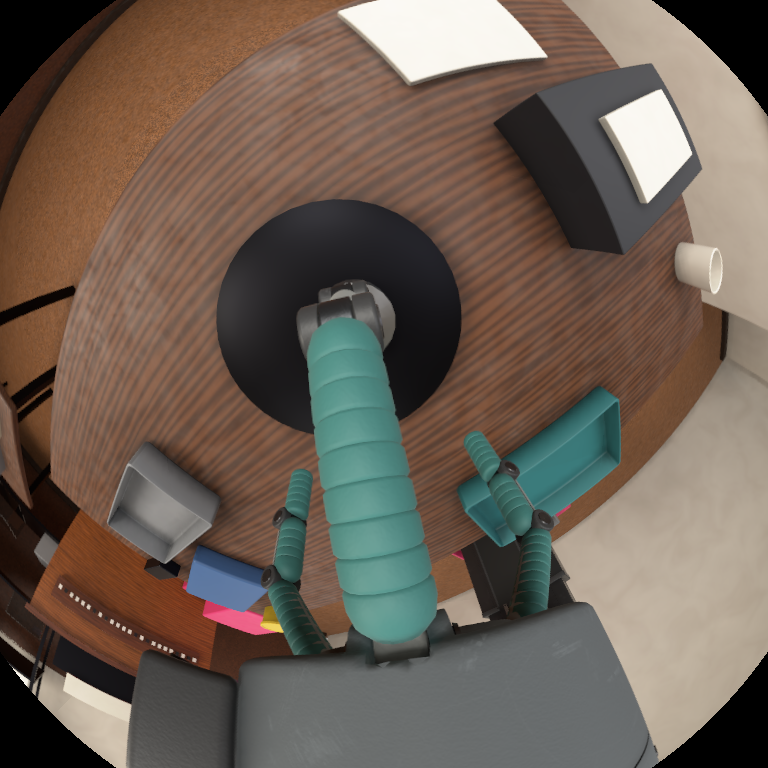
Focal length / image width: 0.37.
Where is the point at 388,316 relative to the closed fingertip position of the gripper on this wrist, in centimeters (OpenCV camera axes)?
(0.8, -7.7, 5.5)

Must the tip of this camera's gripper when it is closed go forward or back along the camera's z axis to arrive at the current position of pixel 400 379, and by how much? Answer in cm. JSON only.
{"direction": "forward", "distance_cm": 12.1}

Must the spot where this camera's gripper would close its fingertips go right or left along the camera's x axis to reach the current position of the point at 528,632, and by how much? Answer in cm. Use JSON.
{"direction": "right", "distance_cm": 2.7}

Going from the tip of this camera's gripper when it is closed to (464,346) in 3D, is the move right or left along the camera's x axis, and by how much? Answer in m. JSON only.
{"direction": "right", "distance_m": 0.098}

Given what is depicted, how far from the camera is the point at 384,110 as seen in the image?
0.623ft

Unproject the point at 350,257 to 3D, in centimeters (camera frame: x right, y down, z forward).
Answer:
(-3.0, -11.4, 23.6)

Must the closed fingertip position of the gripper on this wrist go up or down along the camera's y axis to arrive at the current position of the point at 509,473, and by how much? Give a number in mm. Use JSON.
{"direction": "down", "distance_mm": 32}

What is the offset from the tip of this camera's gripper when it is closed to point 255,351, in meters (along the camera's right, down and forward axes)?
(-0.125, -0.053, 0.089)

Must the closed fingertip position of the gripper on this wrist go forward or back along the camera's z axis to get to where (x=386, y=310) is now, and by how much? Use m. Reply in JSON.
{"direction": "forward", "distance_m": 0.053}

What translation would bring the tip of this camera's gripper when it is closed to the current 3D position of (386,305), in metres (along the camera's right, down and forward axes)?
(0.006, -0.085, 0.052)

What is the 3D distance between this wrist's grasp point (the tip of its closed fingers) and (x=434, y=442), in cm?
22.2

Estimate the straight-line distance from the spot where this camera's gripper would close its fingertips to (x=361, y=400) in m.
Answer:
0.129

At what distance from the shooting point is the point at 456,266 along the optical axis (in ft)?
0.903

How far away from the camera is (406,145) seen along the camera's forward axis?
0.694 ft

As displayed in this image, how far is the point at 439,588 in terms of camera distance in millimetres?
2266

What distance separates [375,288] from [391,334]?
42mm

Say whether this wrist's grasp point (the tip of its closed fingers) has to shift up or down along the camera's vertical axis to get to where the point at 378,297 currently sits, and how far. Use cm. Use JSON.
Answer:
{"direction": "up", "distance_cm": 9.1}

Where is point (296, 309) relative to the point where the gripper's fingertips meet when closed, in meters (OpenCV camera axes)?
(-0.078, -0.091, 0.076)
